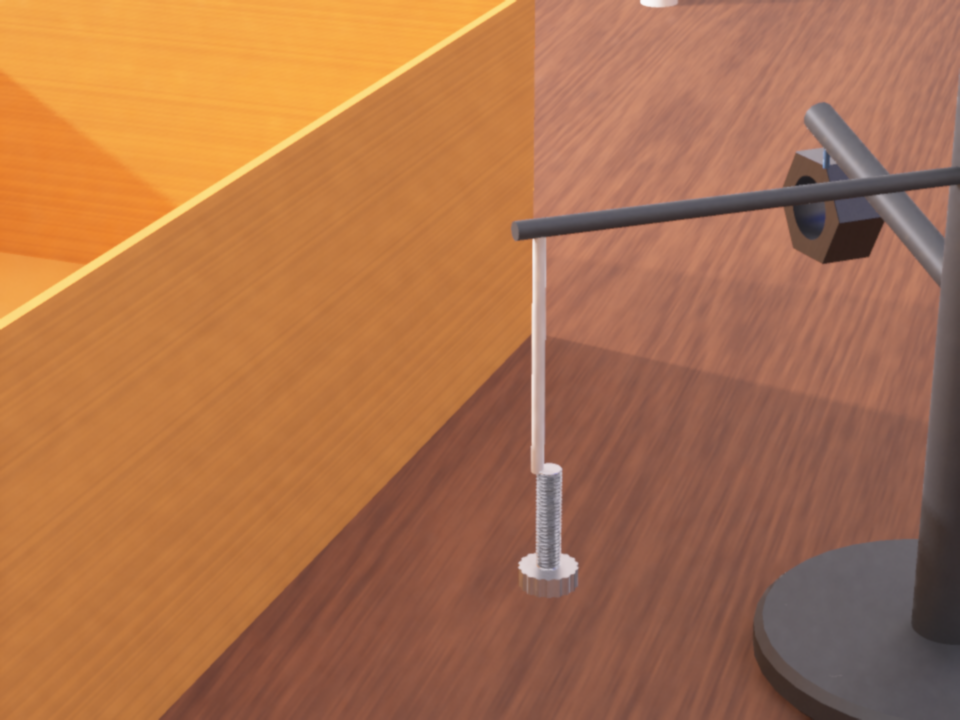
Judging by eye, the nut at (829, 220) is 79.1 cm from the camera.
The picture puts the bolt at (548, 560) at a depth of 67.6 cm.
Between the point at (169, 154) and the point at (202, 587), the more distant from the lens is the point at (169, 154).
